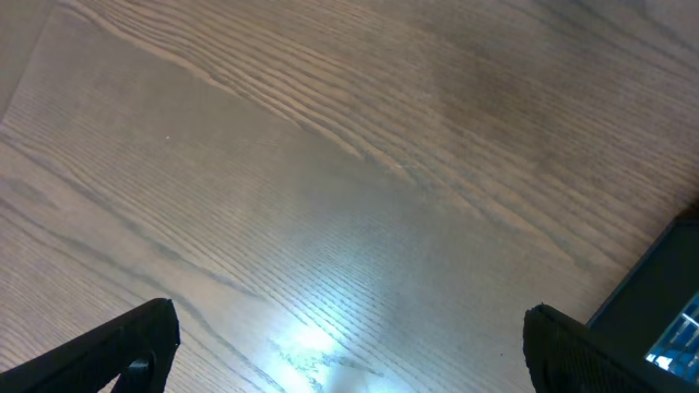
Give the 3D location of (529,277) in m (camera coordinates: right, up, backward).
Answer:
(0.165, -0.076, -0.329)

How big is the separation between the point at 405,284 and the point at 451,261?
1.97 inches

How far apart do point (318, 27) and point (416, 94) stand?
5.13 inches

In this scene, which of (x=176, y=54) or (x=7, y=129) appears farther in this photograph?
(x=7, y=129)

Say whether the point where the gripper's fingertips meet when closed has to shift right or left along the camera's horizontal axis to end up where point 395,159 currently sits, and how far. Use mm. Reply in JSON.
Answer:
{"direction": "right", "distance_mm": 45}

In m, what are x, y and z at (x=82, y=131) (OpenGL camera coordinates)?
(-0.335, 0.081, -0.435)

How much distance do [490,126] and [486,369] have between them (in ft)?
0.762

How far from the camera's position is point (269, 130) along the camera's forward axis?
0.386m

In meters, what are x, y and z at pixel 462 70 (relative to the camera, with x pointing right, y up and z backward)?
(0.109, 0.125, -0.349)

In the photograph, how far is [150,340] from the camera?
0.084m

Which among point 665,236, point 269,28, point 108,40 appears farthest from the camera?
point 108,40

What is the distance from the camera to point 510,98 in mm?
339

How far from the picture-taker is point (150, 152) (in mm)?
415

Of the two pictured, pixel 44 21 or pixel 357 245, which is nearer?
pixel 357 245

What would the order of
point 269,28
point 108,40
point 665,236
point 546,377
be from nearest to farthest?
1. point 546,377
2. point 665,236
3. point 269,28
4. point 108,40

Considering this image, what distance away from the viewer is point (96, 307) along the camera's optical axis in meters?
0.422

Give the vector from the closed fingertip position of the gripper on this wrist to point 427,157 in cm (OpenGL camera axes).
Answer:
(7.5, 7.3, -25.7)

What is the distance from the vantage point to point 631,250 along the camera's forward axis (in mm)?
314

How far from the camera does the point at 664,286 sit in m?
0.264

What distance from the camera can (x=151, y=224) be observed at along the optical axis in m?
0.411

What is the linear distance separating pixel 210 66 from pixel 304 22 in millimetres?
119

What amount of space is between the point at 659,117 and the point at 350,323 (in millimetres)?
345

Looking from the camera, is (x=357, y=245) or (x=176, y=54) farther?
(x=176, y=54)

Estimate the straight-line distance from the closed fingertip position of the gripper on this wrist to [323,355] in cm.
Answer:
30.1

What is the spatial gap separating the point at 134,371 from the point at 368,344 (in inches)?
11.88

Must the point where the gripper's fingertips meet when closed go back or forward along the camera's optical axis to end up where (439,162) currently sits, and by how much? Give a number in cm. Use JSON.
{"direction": "forward", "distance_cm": 25.4}

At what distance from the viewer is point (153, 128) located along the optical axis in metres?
0.415
